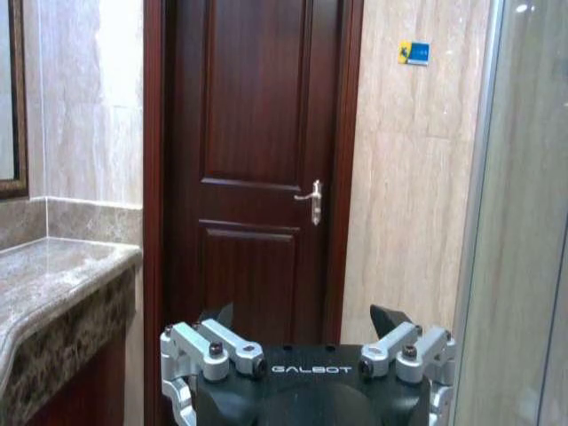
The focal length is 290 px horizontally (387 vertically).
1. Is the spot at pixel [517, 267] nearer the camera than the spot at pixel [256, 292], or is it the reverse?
The spot at pixel [517, 267] is the nearer one.
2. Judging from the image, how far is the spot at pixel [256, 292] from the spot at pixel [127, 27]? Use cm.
93.6 cm
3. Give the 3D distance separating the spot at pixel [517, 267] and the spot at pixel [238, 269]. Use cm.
103.9 cm or so.
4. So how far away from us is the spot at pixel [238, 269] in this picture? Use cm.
124.8 cm, roughly.
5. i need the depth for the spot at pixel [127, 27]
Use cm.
Maybe 107.3 cm.
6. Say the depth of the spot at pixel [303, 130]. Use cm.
The depth is 121.7 cm.
